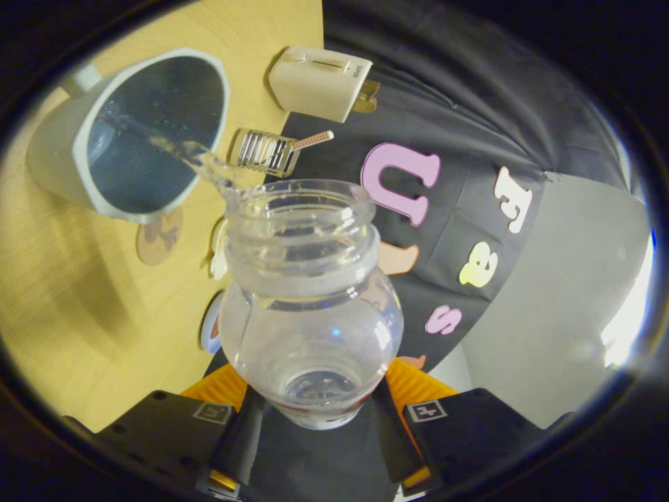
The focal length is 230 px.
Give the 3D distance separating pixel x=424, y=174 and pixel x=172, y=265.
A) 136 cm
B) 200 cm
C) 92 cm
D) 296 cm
C
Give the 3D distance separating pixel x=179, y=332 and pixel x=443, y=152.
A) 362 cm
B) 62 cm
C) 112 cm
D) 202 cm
C
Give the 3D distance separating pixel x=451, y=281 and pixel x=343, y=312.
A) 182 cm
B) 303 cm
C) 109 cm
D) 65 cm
C
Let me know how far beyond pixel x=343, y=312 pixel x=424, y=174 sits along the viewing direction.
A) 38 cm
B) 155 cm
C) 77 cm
C
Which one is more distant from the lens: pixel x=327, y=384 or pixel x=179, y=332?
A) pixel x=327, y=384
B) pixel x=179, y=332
B
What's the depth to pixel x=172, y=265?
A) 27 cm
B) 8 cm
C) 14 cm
A
